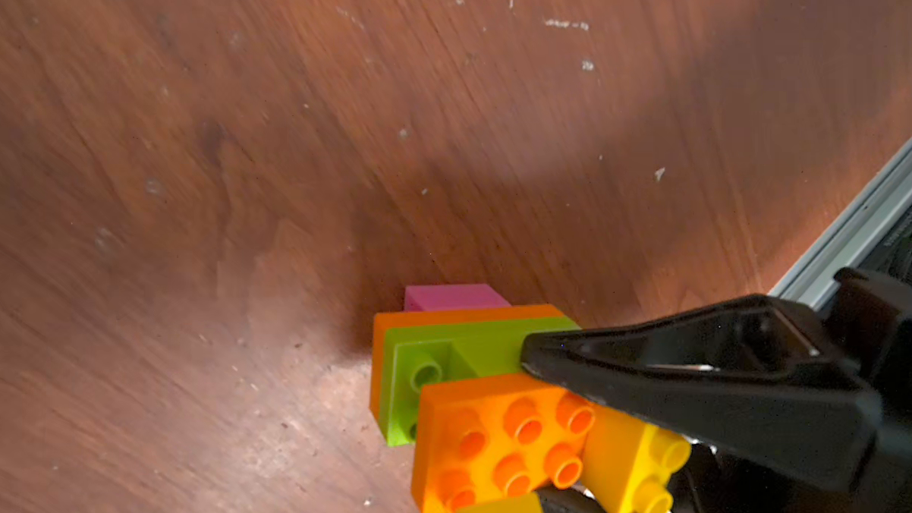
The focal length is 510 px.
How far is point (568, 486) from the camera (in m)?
0.154
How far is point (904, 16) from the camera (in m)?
0.280
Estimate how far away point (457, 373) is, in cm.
14.8
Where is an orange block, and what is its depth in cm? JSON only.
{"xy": [504, 427], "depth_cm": 14.0}
